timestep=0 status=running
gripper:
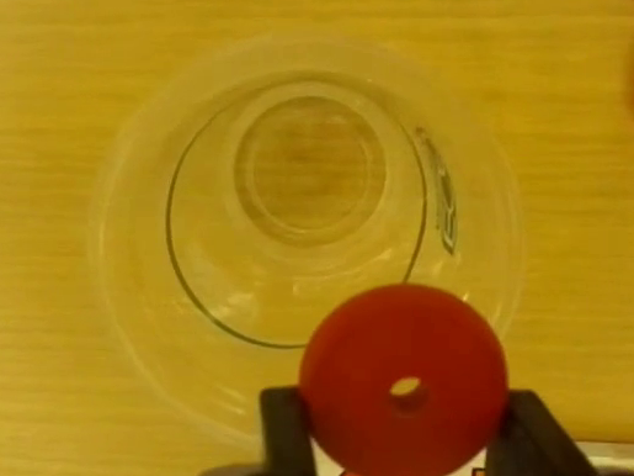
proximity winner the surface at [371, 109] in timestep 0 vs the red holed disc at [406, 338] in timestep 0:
the red holed disc at [406, 338] in timestep 0
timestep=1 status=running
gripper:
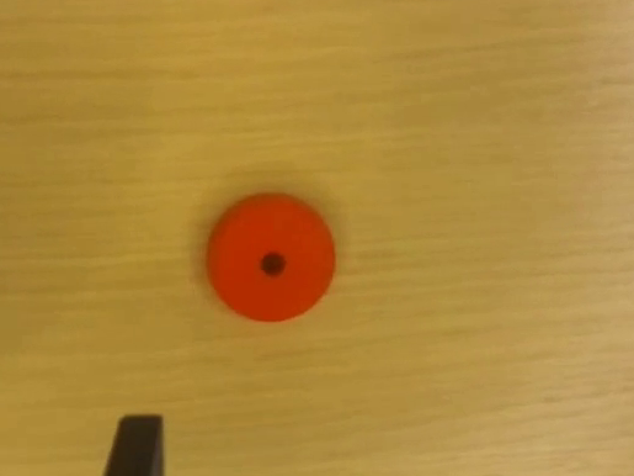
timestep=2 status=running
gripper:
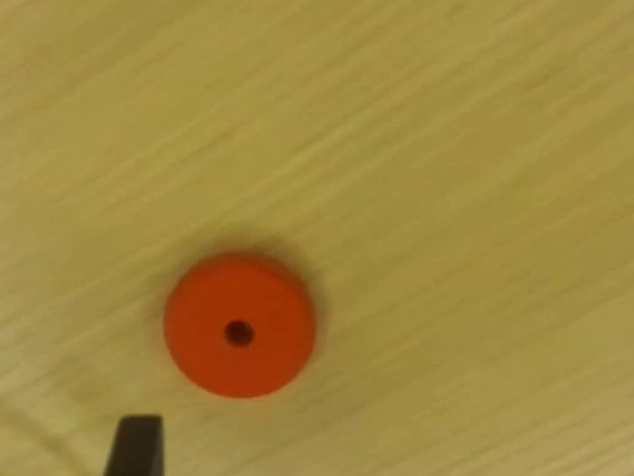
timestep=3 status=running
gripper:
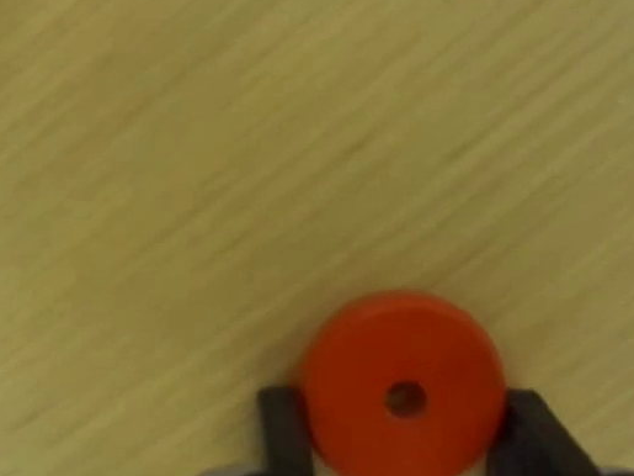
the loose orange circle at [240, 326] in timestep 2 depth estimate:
22 cm
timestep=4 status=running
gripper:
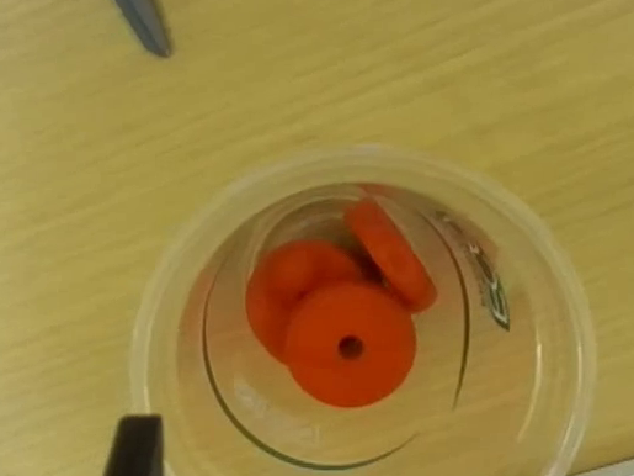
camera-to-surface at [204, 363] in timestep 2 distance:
22 cm
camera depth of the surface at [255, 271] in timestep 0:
31 cm
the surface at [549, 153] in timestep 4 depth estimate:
29 cm
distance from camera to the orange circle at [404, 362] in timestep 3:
16 cm
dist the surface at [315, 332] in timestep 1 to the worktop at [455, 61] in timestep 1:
9 cm
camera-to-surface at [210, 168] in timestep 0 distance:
30 cm
